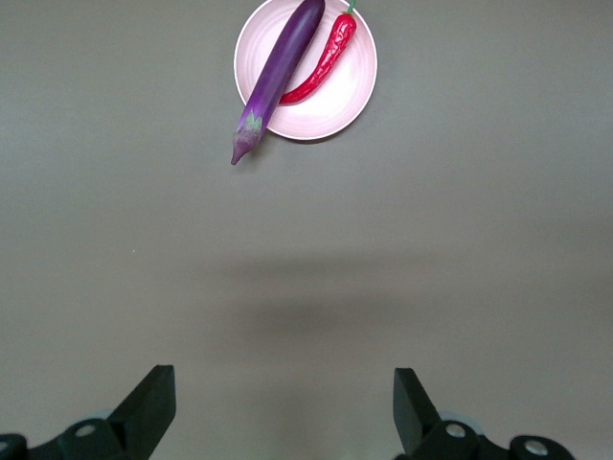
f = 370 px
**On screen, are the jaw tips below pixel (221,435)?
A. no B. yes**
A.

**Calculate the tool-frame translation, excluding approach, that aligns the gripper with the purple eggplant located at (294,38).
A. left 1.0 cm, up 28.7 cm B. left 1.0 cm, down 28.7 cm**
A.

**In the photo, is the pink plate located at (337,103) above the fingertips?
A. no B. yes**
B.

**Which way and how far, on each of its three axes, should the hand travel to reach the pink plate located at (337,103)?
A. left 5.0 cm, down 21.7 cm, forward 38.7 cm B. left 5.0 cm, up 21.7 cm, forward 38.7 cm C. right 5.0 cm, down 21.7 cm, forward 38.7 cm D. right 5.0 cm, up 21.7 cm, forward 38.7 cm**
D.

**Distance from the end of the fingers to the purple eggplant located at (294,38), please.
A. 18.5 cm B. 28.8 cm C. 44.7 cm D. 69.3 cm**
C.

